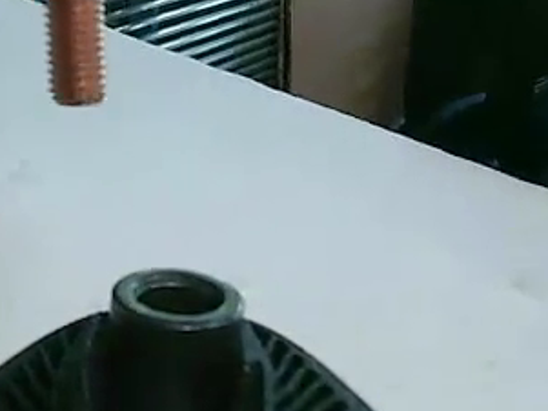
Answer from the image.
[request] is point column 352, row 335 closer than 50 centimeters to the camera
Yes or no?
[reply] Yes
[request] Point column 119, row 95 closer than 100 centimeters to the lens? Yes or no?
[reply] Yes
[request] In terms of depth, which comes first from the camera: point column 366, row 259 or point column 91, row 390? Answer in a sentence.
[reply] Of the two, point column 366, row 259 and point column 91, row 390, the one nearest the camera is point column 91, row 390.
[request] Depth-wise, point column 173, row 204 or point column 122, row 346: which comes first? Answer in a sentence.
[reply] Between point column 173, row 204 and point column 122, row 346, the one closer to the camera is point column 122, row 346.
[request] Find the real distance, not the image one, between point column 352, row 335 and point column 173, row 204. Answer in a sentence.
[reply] As the crow flies, point column 352, row 335 to point column 173, row 204 is 11.8 centimeters.
